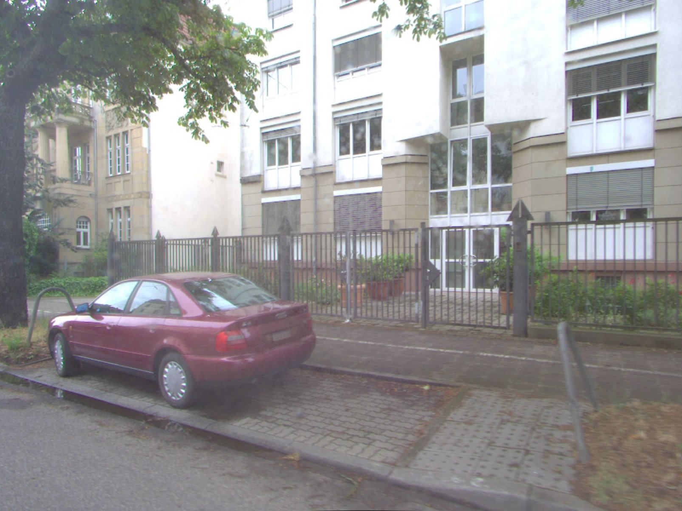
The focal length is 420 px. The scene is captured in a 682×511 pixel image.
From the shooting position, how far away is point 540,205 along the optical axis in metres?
12.4

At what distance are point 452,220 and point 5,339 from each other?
12.3 m

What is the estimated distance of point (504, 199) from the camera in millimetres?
16342

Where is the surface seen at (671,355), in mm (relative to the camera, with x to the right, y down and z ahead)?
(4775, 1394, 5789)

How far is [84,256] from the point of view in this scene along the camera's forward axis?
25.0 meters

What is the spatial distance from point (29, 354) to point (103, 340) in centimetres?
284

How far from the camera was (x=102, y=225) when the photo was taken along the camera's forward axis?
25.4m

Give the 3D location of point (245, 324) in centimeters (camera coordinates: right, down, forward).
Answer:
(-100, 70, 445)

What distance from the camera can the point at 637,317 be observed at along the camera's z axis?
21.1 feet

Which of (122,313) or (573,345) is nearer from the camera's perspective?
(122,313)

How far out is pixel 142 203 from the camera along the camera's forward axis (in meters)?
23.3

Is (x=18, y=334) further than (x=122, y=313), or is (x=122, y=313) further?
(x=18, y=334)

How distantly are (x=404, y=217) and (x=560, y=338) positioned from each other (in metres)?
8.57

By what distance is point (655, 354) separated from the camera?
5.91m

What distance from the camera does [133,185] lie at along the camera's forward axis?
23769 millimetres

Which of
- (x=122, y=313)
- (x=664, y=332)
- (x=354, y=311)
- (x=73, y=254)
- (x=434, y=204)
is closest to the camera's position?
(x=122, y=313)

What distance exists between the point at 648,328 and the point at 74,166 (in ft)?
101

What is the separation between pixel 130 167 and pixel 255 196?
12.8 meters

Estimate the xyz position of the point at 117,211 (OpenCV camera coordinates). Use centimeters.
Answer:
(-1277, -240, 2465)

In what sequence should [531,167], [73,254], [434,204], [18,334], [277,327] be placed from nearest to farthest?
1. [277,327]
2. [18,334]
3. [531,167]
4. [434,204]
5. [73,254]

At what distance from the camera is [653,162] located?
10924 millimetres

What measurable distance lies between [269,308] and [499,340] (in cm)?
430

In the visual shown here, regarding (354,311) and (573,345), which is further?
(354,311)
